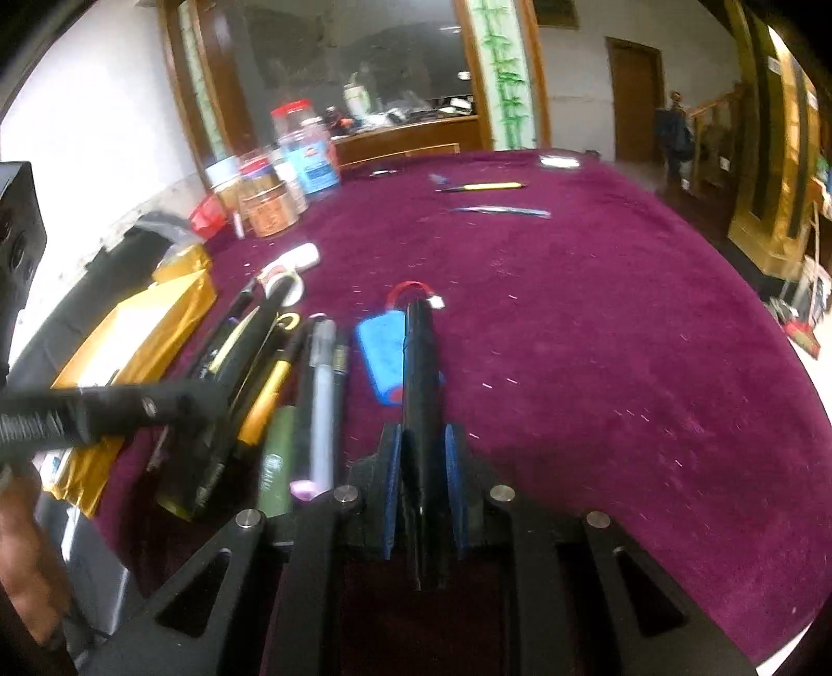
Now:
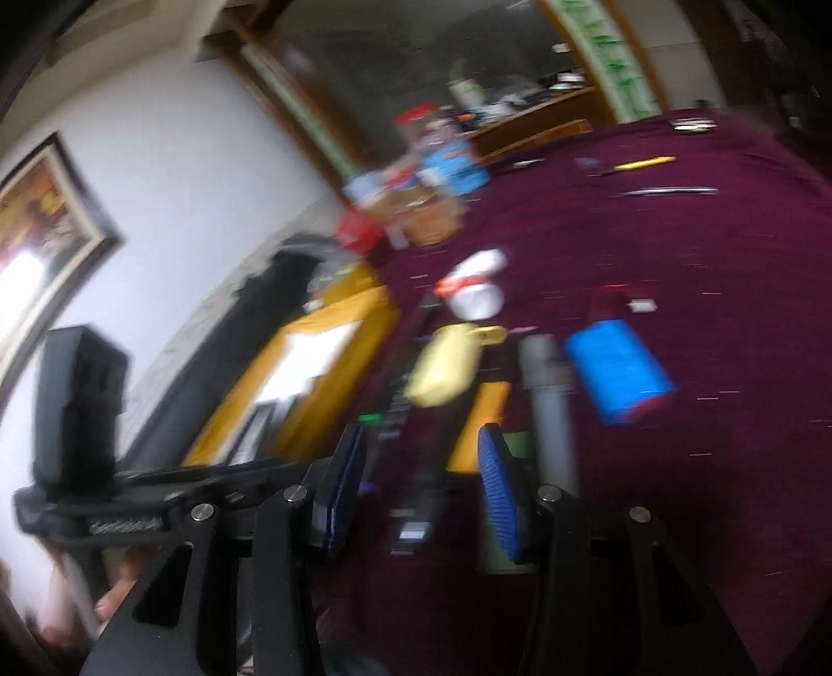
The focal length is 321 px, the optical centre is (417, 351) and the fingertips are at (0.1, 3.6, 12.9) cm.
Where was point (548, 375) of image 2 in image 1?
[325, 356]
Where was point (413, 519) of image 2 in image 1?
[193, 484]
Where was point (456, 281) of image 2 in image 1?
[270, 271]
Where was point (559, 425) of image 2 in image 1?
[326, 401]
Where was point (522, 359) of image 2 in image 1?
[313, 342]
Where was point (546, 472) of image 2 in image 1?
[314, 442]
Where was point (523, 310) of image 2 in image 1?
[327, 300]
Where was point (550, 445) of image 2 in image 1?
[318, 419]
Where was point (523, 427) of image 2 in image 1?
[294, 402]
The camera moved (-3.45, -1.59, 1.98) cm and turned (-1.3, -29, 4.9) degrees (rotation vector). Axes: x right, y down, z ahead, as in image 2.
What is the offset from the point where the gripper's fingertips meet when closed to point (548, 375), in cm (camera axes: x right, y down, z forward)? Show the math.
Match in image 1: (325, 356)
Lens distortion: too large to triangulate
Depth ≈ 18.3 cm
Right of the camera ≈ 8.0 cm
Down from the camera ≈ 1.5 cm
From the fingertips = (right, down, depth) − fingertips = (8.0, 1.5, 18.3) − (0.1, 3.6, 12.9) = (7.9, -2.1, 5.4) cm
Between the fingers? no
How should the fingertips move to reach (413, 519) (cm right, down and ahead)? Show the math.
Match in image 1: (193, 484)
Lens distortion: too large to triangulate
Depth ≈ 16.7 cm
Right of the camera ≈ -0.2 cm
Down from the camera ≈ 9.7 cm
From the fingertips = (right, down, depth) − fingertips = (-0.2, 9.7, 16.7) − (0.1, 3.6, 12.9) = (-0.3, 6.1, 3.8) cm
Between the fingers? no
